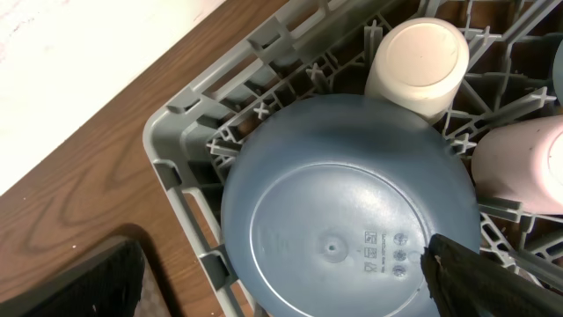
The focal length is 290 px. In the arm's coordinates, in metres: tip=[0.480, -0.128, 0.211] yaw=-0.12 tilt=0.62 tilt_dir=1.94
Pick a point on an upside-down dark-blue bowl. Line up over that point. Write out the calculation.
Upside-down dark-blue bowl: at (352, 221)
Spot straight below the gripper: (325, 227)
Error right in the picture ~ 0.017 m
Error up in the picture ~ 0.004 m
Picture right, in the arm's axes = (cos(yaw), sin(yaw)) = (cos(-0.12), sin(-0.12)) = (0.993, -0.120)
Picture up, in the arm's axes = (-sin(yaw), cos(yaw)) = (0.120, 0.993)
Move = error right * picture right + error up * picture up = 0.017 * (0.993, -0.120) + 0.004 * (0.120, 0.993) = (0.017, 0.002) m
Target = tip + move = (0.480, -0.128) + (0.017, 0.002) = (0.497, -0.126) m
Length of the move = sqrt(0.017**2 + 0.002**2) = 0.017 m
Lined up to begin with (within 0.02 m)? 0.017 < 0.02, so yes
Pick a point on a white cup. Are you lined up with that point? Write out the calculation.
White cup: at (418, 62)
Spot straight below the gripper: (325, 227)
Error right in the picture ~ 0.060 m
Error up in the picture ~ 0.106 m
Picture right, in the arm's axes = (cos(yaw), sin(yaw)) = (cos(-0.12), sin(-0.12)) = (0.993, -0.120)
Picture up, in the arm's axes = (-sin(yaw), cos(yaw)) = (0.120, 0.993)
Move = error right * picture right + error up * picture up = 0.060 * (0.993, -0.120) + 0.106 * (0.120, 0.993) = (0.072, 0.098) m
Target = tip + move = (0.480, -0.128) + (0.072, 0.098) = (0.552, -0.030) m
Length of the move = sqrt(0.072**2 + 0.098**2) = 0.122 m
Lined up (within 0.02 m)? 0.122 >= 0.02, so no
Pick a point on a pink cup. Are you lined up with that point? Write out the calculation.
Pink cup: at (528, 167)
Spot straight below the gripper: (325, 227)
Error right in the picture ~ 0.118 m
Error up in the picture ~ 0.037 m
Picture right, in the arm's axes = (cos(yaw), sin(yaw)) = (cos(-0.12), sin(-0.12)) = (0.993, -0.120)
Picture up, in the arm's axes = (-sin(yaw), cos(yaw)) = (0.120, 0.993)
Move = error right * picture right + error up * picture up = 0.118 * (0.993, -0.120) + 0.037 * (0.120, 0.993) = (0.122, 0.023) m
Target = tip + move = (0.480, -0.128) + (0.122, 0.023) = (0.602, -0.105) m
Length of the move = sqrt(0.122**2 + 0.023**2) = 0.124 m
Lined up (within 0.02 m)? 0.124 >= 0.02, so no
